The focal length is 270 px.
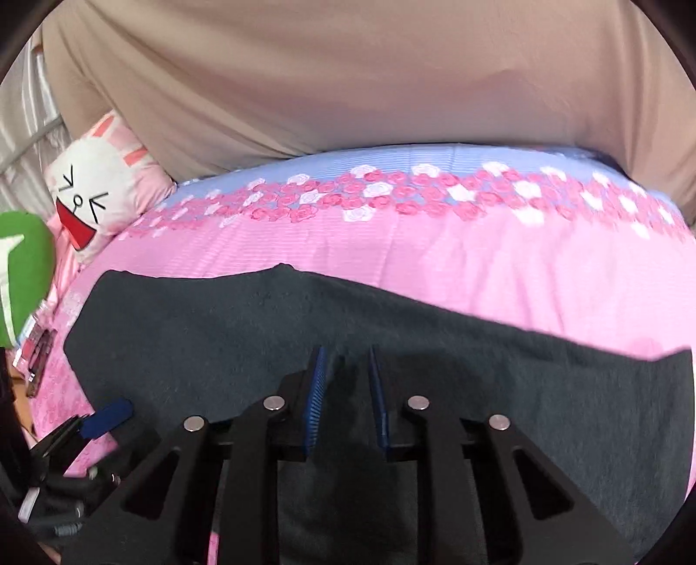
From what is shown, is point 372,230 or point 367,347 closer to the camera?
point 367,347

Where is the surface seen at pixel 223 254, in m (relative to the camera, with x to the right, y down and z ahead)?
(-0.146, -0.035, 0.295)

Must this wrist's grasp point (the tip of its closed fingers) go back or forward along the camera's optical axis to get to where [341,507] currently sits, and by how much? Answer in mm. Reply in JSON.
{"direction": "back", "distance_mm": 27}

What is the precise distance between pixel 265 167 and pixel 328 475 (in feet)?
1.660

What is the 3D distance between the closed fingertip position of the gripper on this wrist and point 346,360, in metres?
0.036

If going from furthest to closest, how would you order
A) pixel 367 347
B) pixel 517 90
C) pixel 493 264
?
pixel 517 90, pixel 493 264, pixel 367 347

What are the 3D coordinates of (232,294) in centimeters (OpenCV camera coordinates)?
(-10.0, 1.0, 22.2)

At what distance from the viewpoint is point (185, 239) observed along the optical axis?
355 millimetres

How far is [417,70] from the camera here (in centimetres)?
24.4

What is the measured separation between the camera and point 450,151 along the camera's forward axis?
1.135ft

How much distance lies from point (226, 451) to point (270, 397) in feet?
0.082

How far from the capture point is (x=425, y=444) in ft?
0.202

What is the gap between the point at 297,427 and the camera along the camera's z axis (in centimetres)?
7.2

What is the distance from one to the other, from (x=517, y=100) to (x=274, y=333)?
0.414 metres

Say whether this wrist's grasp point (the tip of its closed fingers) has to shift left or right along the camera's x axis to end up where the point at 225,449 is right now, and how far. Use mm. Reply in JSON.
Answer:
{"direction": "left", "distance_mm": 38}

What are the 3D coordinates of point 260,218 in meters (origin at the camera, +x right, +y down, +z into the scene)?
(-0.112, -0.086, 0.333)

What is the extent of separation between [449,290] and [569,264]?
4.97 inches

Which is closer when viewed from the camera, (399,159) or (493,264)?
(493,264)

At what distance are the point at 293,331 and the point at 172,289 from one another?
16.7 centimetres

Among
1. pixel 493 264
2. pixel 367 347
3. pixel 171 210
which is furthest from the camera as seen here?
pixel 171 210

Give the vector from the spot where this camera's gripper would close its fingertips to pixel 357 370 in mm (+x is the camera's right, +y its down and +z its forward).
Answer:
(6, 17, 29)

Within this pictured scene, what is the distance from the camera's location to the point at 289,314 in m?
0.195

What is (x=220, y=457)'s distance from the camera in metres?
0.063

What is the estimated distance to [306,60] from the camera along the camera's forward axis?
0.845 feet

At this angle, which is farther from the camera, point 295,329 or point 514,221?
point 514,221

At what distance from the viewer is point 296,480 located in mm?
116

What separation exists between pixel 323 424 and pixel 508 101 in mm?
425
